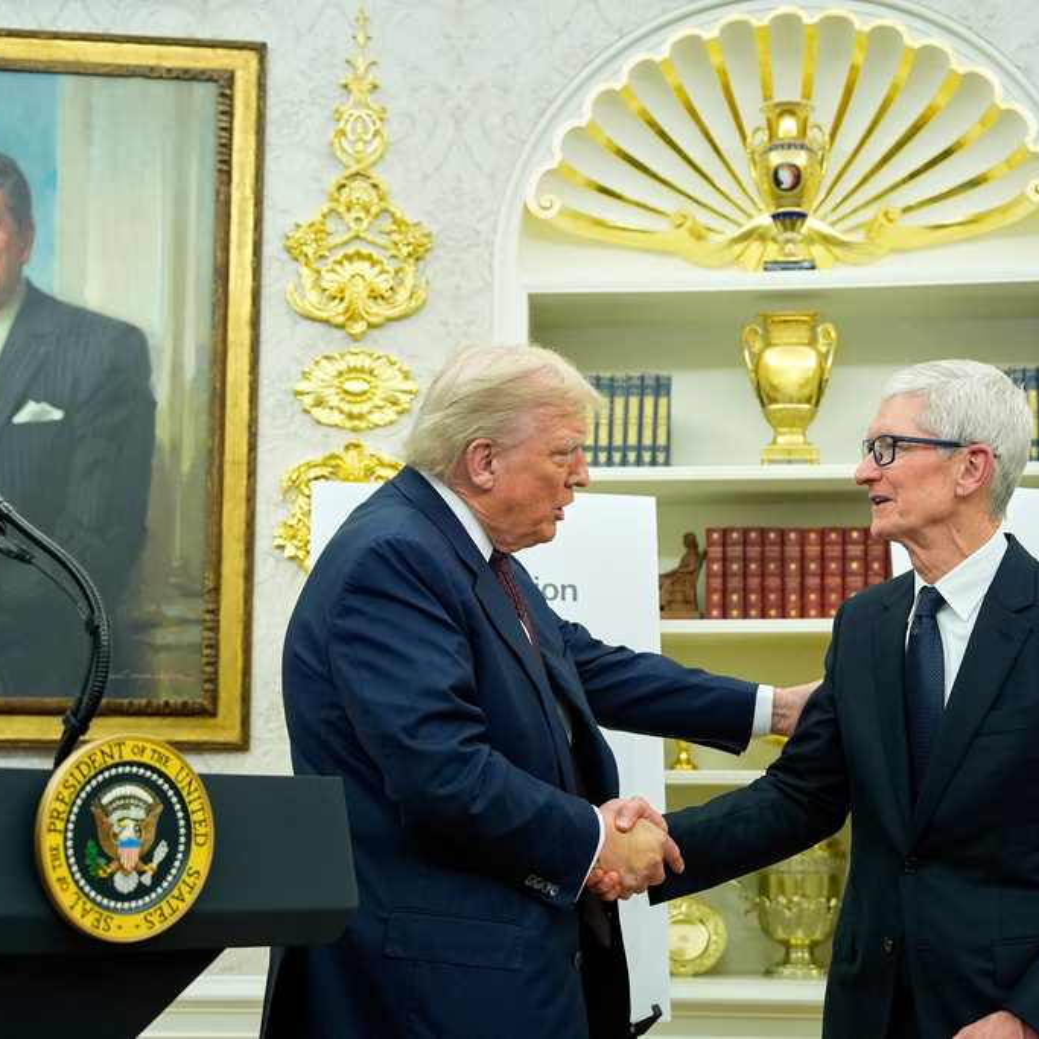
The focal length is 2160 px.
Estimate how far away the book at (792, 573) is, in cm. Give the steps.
Edges: (792, 528), (792, 618)
Real size ≈ 20.1 cm
Size in pixels = 618 − 528 = 90 px
Depth = focal length × real size ÷ size in pixels = 2160 × 20.1 ÷ 90 = 482.4 cm
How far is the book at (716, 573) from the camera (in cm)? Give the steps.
Edges: (715, 527), (715, 618)
Real size ≈ 20.3 cm
Size in pixels = 618 − 527 = 91 px
Depth = focal length × real size ÷ size in pixels = 2160 × 20.3 ÷ 91 = 481.8 cm
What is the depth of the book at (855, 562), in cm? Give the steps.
Edges: (855, 527), (854, 594)
Real size ≈ 14.8 cm
Size in pixels = √((855 − 854)² + (594 − 527)²) = 67 px
Depth = focal length × real size ÷ size in pixels = 2160 × 14.8 ÷ 67 = 477.1 cm
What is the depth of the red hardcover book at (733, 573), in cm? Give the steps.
Edges: (734, 527), (734, 618)
Real size ≈ 19.1 cm
Size in pixels = 618 − 527 = 91 px
Depth = focal length × real size ÷ size in pixels = 2160 × 19.1 ÷ 91 = 453.4 cm
